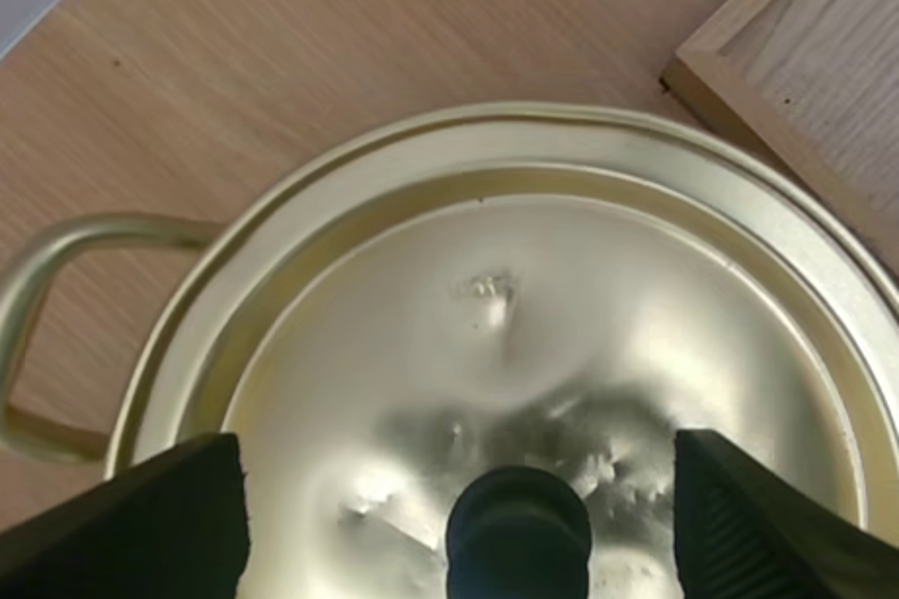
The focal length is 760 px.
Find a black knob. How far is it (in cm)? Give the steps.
Position in the image: (517, 560)
Opposite edges: (445, 560), (589, 560)
Size in pixels = 589 - 445 = 144 px
True size ≈ 2.4 cm
Depth = focal length * true size / size in pixels = 760 * 2.4 / 144 = 12.7 cm
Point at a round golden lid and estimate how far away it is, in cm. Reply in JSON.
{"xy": [564, 336], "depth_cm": 15.2}
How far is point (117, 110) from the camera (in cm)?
23.3
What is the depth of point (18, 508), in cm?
22.9
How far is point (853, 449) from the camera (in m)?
0.149
